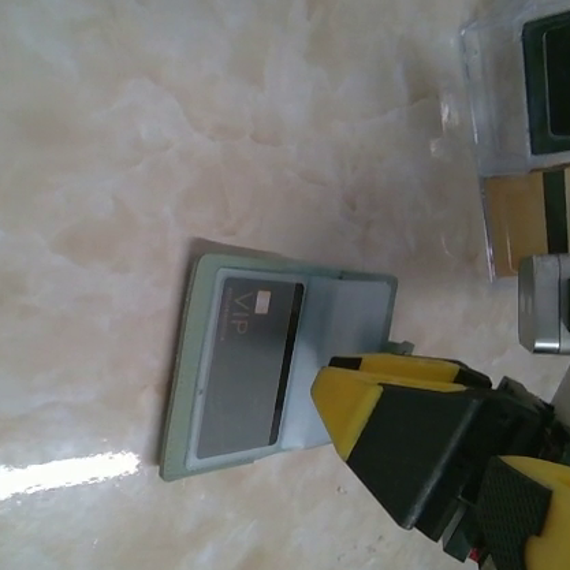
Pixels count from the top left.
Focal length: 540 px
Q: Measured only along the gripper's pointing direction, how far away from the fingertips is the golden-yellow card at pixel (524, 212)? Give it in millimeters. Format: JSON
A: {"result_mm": 284}
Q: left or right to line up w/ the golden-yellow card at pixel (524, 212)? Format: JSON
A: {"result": "right"}
